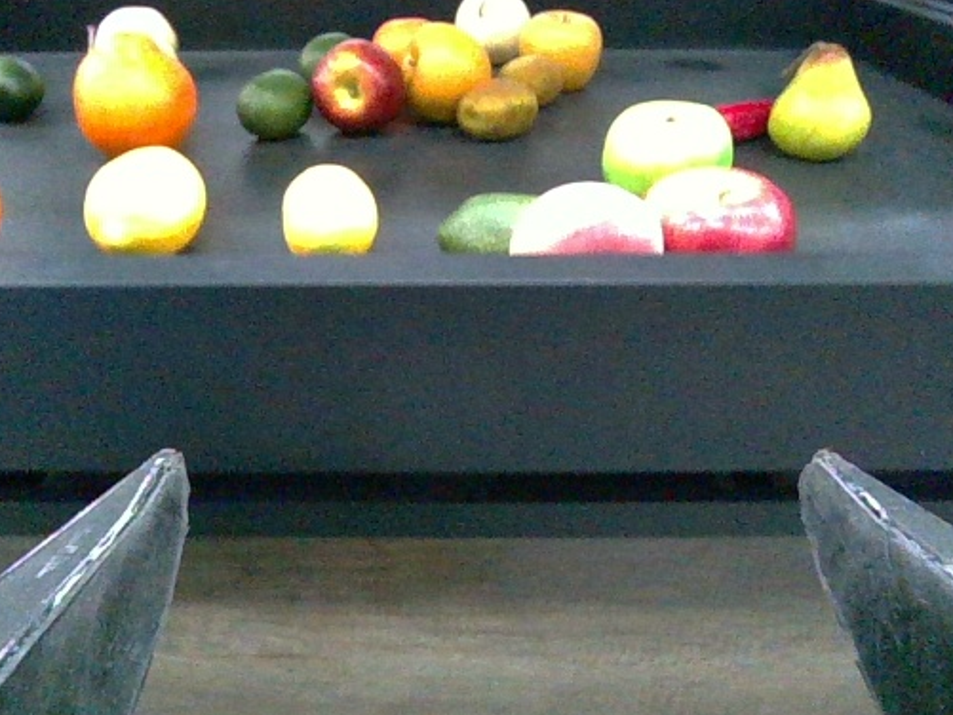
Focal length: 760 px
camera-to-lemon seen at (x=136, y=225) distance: 18 inches
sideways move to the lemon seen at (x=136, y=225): left: 7 inches
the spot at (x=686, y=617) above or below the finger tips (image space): below
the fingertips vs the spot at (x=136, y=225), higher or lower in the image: lower
